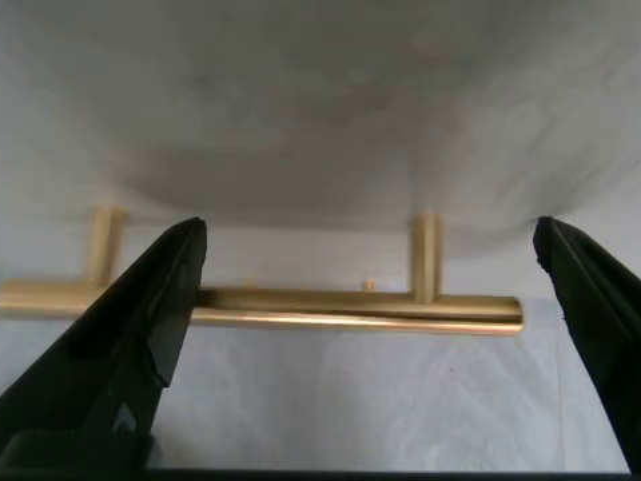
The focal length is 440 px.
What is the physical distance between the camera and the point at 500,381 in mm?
514

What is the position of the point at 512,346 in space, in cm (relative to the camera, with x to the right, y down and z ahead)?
(23.4, 12.9, 52.0)

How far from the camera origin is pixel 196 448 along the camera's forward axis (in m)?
0.520

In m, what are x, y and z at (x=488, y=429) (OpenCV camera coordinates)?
(0.200, 0.224, 0.507)

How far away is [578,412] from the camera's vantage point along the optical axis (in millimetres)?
506

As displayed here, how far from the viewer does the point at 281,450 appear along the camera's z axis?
514mm

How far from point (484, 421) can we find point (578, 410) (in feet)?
0.381

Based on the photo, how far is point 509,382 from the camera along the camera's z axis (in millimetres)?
513

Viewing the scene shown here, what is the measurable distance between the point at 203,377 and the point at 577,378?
450 millimetres

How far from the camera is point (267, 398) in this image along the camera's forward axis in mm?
522

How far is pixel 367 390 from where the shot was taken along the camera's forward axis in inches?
20.40

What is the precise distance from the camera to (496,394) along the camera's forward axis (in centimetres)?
51.2

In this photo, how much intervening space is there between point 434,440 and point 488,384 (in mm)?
92

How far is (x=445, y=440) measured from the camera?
0.507m

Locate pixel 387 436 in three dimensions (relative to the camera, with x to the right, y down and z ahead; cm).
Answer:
(8.0, 23.1, 51.0)
